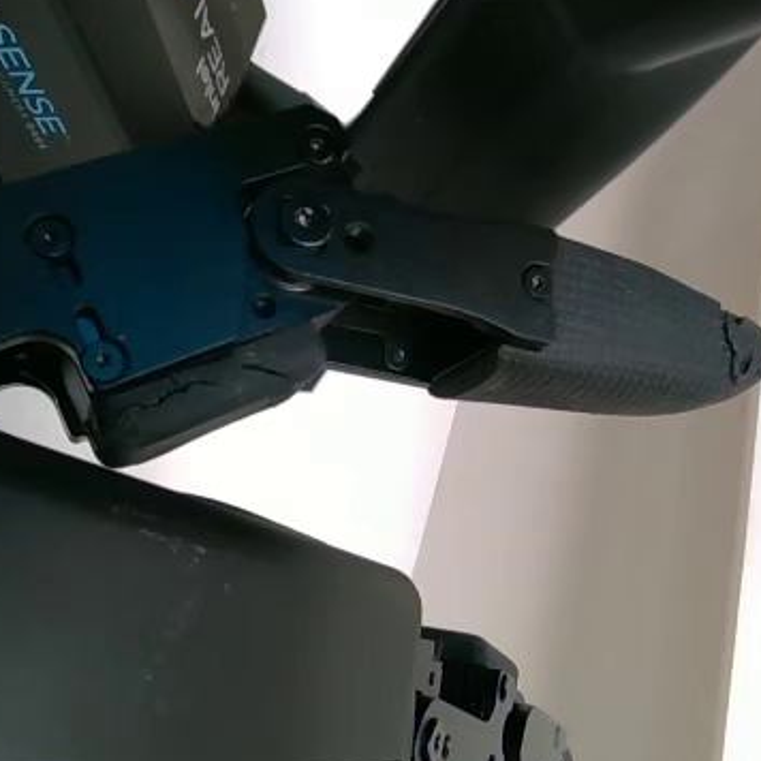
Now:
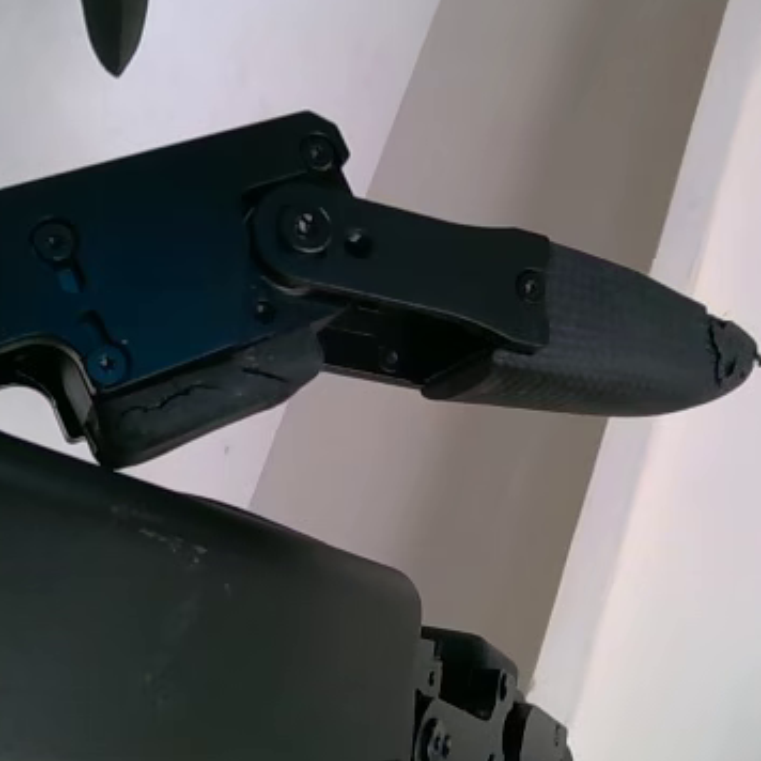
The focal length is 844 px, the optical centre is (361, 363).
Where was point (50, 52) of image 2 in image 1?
hidden
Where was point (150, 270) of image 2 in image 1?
on the gripper
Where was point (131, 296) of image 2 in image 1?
on the gripper
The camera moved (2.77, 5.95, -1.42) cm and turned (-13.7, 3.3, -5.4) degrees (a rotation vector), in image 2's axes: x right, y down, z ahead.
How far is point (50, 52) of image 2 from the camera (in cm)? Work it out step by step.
In image 1: hidden, so can't triangulate
Depth ≈ 36.5 cm
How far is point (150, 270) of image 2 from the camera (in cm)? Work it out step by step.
In image 1: it moves with the camera, so can't triangulate
Depth ≈ 7.8 cm
